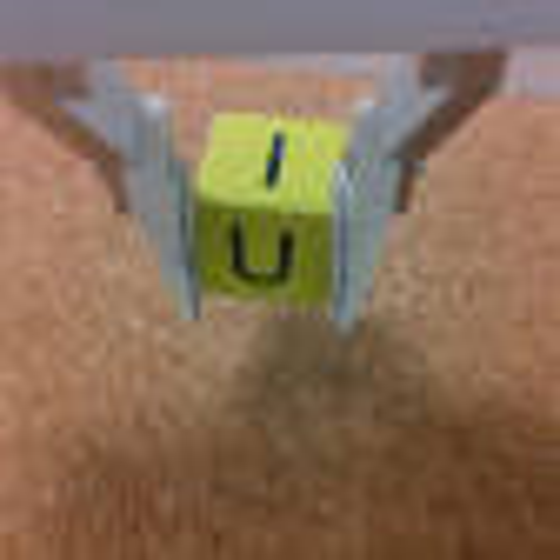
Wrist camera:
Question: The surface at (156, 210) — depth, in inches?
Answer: 6.3 inches

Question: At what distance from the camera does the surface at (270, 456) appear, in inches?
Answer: 7.5 inches

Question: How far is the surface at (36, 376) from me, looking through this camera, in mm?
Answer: 211 millimetres

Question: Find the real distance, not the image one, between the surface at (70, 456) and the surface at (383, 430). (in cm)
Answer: 8.6 centimetres

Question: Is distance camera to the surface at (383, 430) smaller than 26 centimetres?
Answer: yes

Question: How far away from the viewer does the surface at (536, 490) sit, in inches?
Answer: 7.3 inches

